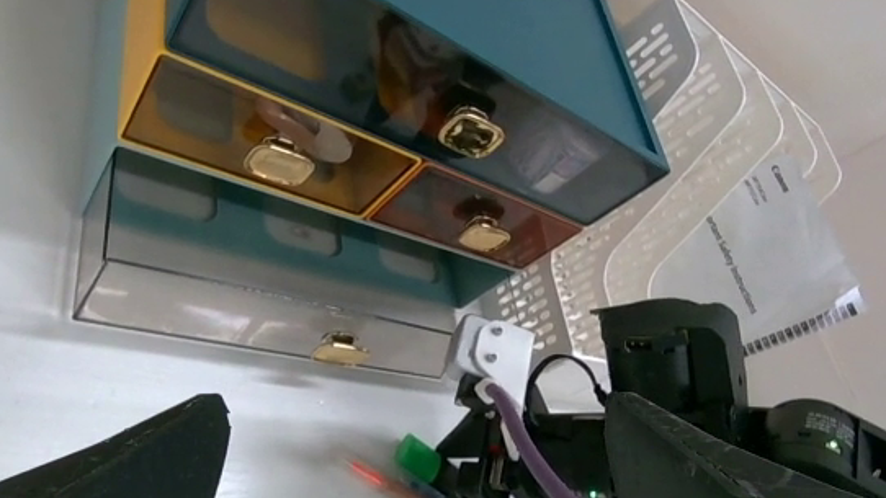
Give me the fingertip distance to the small gold knob seen at (339, 348). Give it in cm.
Answer: 29.4
For the next grasp on the teal rectangular drawer box seen at (466, 49), shift left or shift right?
Answer: right
how much further forward from the fingertips to the teal rectangular drawer box seen at (466, 49)
Give it in cm.
Answer: 24.8
